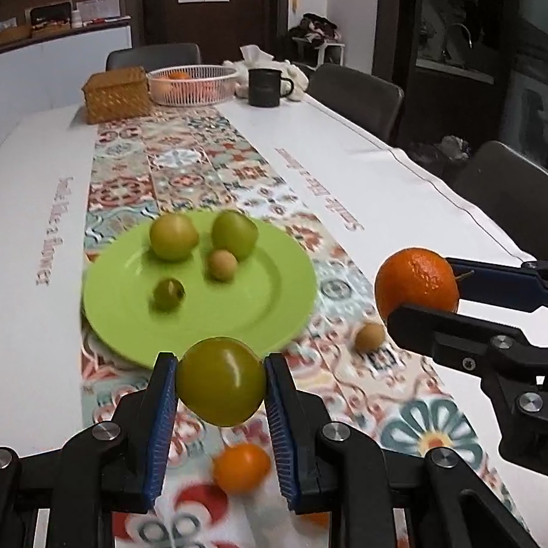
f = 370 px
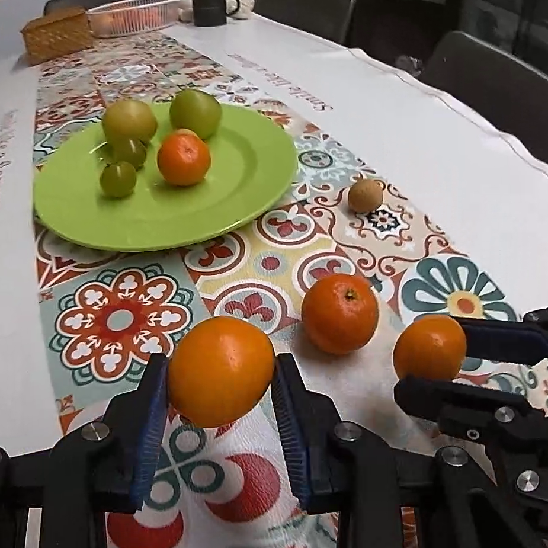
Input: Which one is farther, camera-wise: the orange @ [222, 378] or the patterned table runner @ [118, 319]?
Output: the patterned table runner
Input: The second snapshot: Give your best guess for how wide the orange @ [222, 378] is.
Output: 3.2 cm
